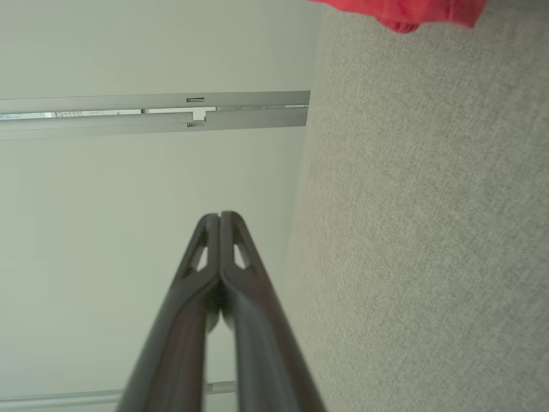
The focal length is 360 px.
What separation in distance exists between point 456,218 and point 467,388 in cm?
7.8

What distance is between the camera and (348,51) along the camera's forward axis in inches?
11.30

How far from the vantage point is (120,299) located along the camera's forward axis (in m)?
0.91

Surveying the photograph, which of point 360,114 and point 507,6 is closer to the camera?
point 507,6

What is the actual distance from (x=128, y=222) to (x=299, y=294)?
1.615 feet

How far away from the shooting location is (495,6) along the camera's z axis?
158 mm

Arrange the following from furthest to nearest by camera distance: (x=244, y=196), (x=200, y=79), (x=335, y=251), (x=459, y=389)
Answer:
(x=244, y=196) > (x=200, y=79) > (x=335, y=251) > (x=459, y=389)

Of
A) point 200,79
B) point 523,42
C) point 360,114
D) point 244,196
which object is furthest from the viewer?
point 244,196

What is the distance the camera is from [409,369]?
0.23 m

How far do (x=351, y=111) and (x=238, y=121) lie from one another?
46.2 cm

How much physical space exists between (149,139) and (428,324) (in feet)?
1.99

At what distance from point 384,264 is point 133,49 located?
558mm

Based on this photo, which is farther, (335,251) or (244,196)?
(244,196)

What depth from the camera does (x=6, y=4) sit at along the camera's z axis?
1.622 ft

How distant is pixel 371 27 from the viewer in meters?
0.25

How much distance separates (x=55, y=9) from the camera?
519mm

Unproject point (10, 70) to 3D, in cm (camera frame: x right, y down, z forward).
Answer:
(-45.1, -23.4, 54.6)

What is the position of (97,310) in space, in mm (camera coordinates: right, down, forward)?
(-469, 282, 909)

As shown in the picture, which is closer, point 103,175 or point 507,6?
point 507,6

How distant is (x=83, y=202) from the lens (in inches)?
28.29

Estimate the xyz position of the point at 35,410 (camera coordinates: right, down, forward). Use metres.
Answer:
(-0.790, 0.692, 1.097)

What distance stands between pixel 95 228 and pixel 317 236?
1.949 feet

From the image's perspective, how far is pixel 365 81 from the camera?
10.34 inches
